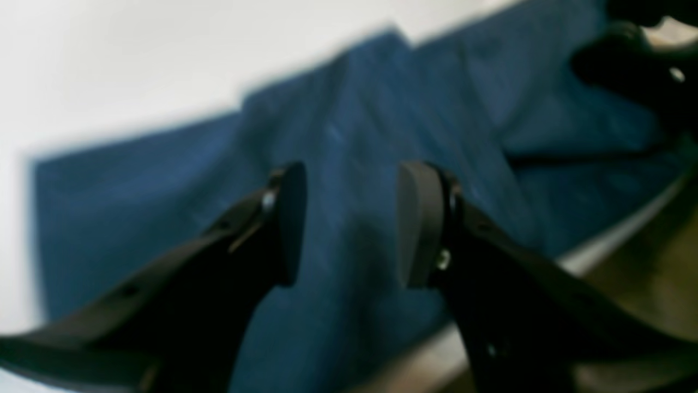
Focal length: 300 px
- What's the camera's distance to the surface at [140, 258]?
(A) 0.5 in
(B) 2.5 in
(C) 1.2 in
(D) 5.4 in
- D
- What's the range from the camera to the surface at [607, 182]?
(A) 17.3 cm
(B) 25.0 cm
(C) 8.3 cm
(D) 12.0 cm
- A
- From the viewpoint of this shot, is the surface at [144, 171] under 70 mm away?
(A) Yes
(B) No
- B
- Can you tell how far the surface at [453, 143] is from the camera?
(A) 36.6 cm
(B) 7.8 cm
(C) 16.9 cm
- C
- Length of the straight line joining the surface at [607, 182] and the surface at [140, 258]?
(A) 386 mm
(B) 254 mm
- B
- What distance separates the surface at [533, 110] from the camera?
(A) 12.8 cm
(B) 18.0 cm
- B
